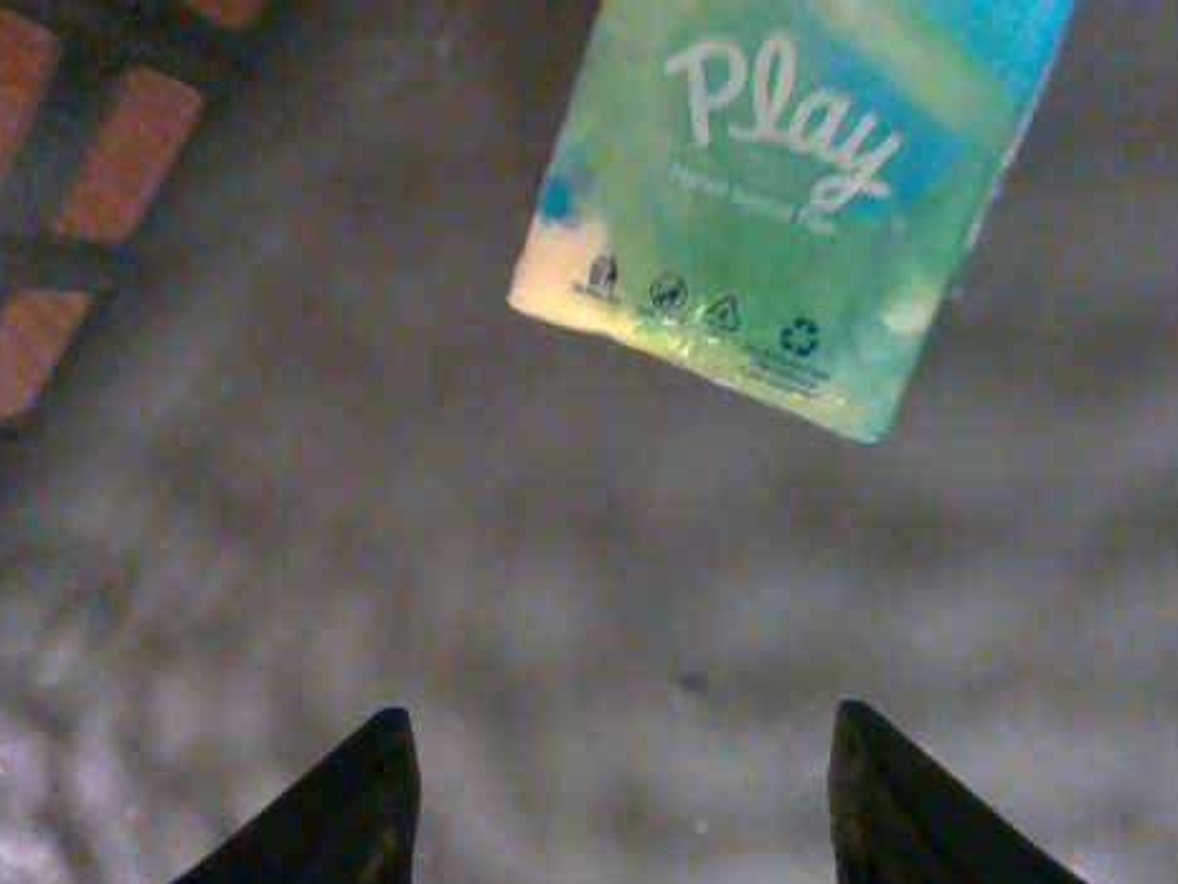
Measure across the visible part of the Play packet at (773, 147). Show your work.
Actual size ≈ 5.1 cm
Opposite edges: (579, 73), (978, 226)
Size in pixels = sqrt((978 - 579)^2 + (226 - 73)^2) = 427 px
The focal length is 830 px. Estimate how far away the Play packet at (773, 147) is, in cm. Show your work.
Depth = focal length * actual size / size in pixels = 830 * 5.1 / 427 = 9.9 cm
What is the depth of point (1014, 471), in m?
0.127
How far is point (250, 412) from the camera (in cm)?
14.4
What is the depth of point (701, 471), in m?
0.135
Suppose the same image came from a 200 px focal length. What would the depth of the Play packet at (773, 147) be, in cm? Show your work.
Depth = focal length * actual size / size in pixels = 200 * 5.1 / 427 = 2.4 cm
